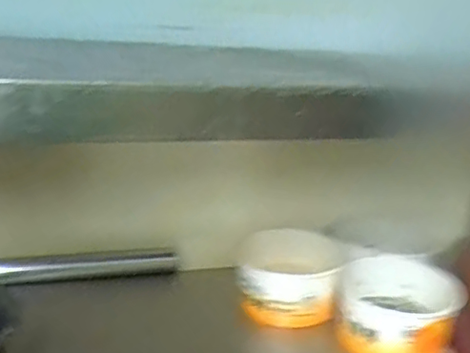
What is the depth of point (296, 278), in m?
0.680
